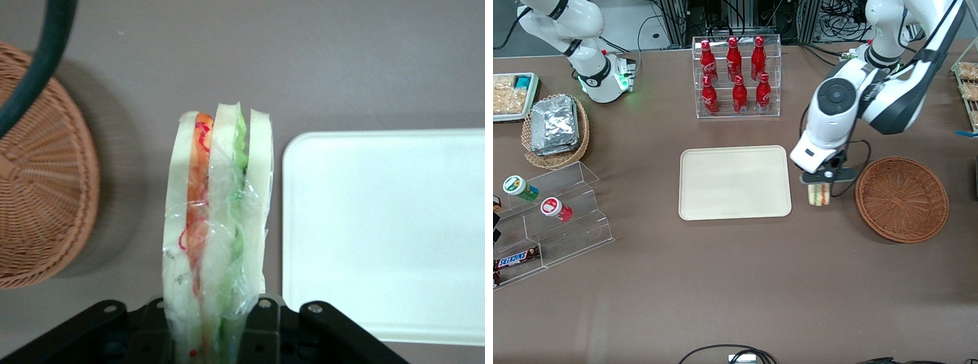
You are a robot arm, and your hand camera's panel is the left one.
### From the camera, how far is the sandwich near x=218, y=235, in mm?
About 103 millimetres.

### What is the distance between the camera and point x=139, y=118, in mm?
About 358 millimetres.

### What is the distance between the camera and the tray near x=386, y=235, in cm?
About 35.8 centimetres.

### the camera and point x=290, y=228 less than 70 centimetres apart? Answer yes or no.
Yes.

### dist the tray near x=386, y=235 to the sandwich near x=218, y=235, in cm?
About 31.7 centimetres.

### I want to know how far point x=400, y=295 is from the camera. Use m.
About 0.371 metres.

